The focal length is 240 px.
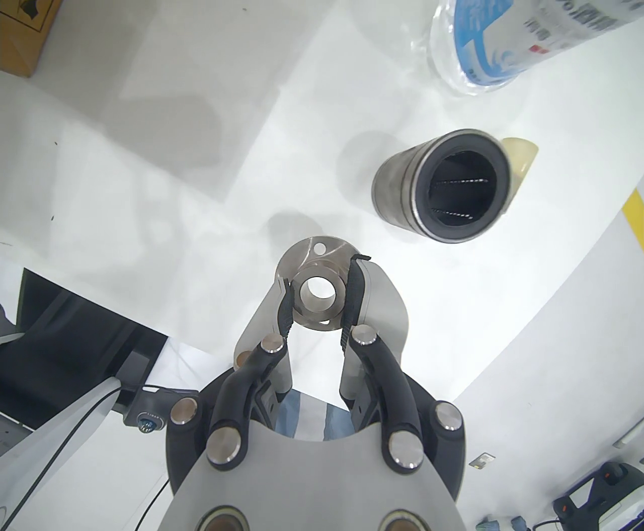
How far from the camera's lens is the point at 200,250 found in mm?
185

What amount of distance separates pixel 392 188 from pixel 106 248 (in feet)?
0.685

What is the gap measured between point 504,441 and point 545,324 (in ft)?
2.067

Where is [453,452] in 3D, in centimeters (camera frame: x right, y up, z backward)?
(3.5, -4.5, -6.0)

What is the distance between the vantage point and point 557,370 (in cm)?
106.5

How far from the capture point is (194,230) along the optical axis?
18.0 centimetres

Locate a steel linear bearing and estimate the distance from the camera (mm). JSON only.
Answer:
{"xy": [402, 190], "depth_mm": 119}

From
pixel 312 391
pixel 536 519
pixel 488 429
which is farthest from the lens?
pixel 536 519

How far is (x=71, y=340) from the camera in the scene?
43.5 cm

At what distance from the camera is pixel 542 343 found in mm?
1013

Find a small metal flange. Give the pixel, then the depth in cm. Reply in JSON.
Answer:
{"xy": [322, 305], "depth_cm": 12.5}

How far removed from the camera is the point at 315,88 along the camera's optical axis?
5.98 inches

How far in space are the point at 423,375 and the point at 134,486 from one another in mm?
1497

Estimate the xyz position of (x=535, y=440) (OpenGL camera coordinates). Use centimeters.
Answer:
(114.0, -85.9, -118.3)

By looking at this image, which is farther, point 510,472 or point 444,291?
point 510,472

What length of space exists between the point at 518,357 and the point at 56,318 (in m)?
1.504

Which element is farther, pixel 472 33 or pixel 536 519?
pixel 536 519

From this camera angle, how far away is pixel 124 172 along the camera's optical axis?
0.536 feet

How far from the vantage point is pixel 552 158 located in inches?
6.84
